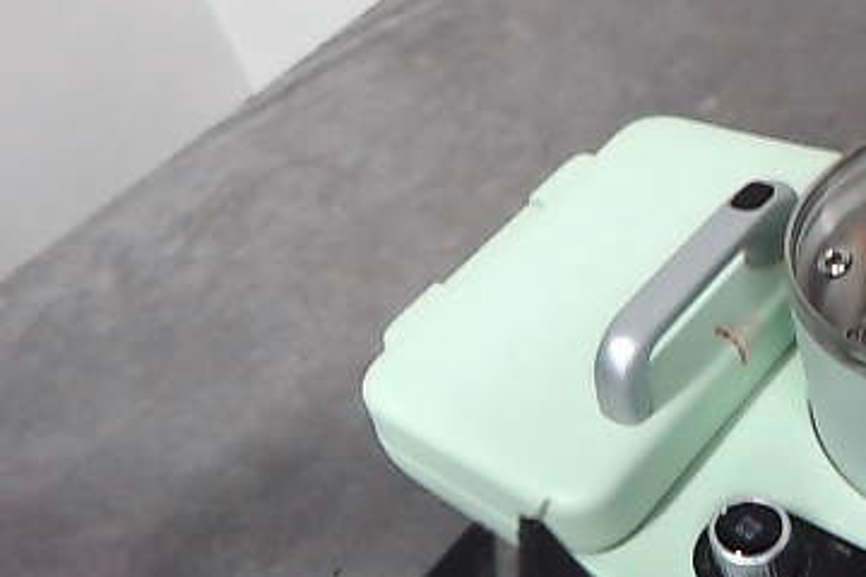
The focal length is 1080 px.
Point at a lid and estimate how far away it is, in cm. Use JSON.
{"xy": [484, 385], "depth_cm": 51.6}
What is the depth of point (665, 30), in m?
0.878
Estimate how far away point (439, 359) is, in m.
0.539
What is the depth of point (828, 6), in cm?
83.0
